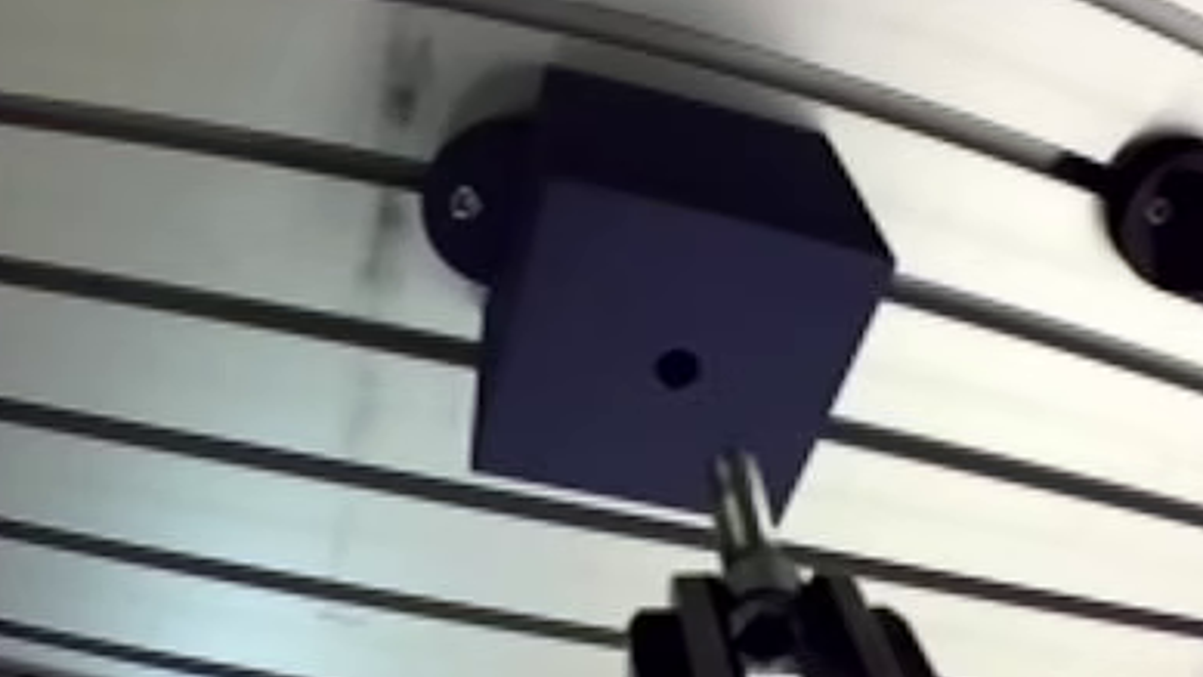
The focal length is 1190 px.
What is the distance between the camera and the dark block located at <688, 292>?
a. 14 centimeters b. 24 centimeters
b. 24 centimeters

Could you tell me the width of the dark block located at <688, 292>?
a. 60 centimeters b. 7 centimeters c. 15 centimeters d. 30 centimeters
b. 7 centimeters

